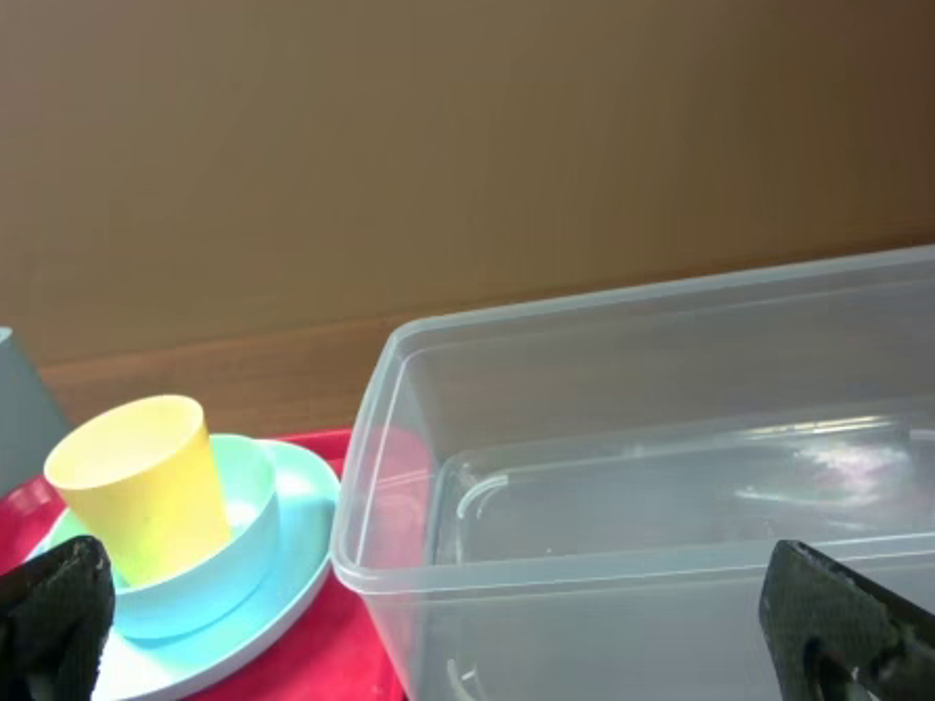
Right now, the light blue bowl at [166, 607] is 27.0cm from the gripper tips.
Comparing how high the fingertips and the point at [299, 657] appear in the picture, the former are higher.
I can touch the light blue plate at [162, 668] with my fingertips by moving 12.9cm left, 20.5cm down and 14.5cm forward.
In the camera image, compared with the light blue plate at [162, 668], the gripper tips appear higher.
